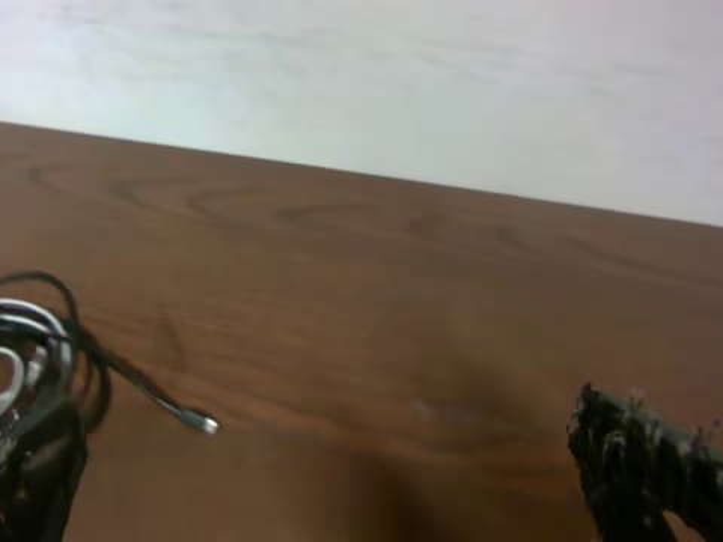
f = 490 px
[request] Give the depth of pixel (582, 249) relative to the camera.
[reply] 50.9 cm
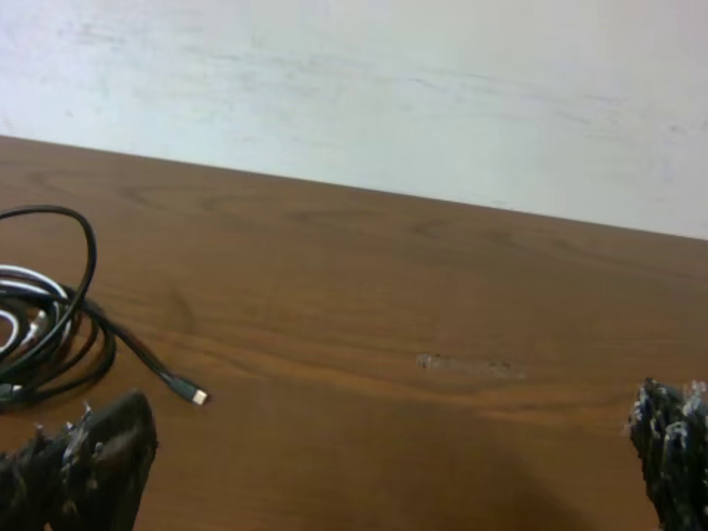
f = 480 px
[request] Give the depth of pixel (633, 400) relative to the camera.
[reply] 33.4 cm
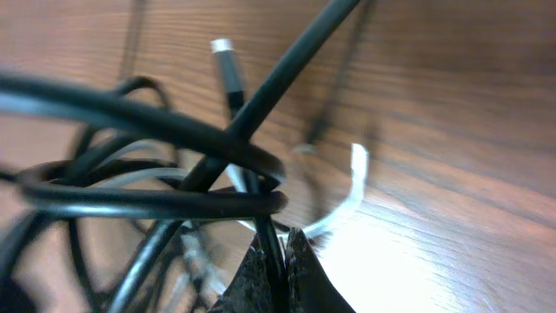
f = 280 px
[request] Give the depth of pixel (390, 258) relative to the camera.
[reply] 18.5 cm
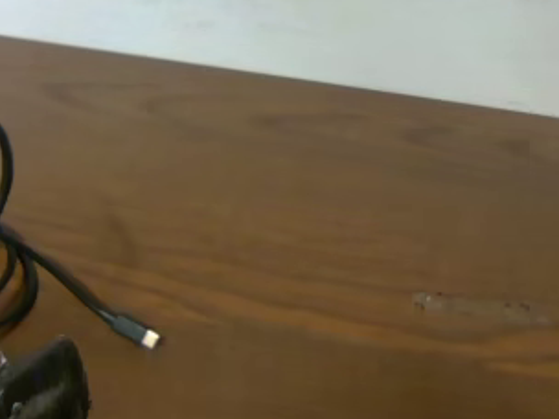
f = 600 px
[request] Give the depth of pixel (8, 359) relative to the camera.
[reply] 31.6 cm
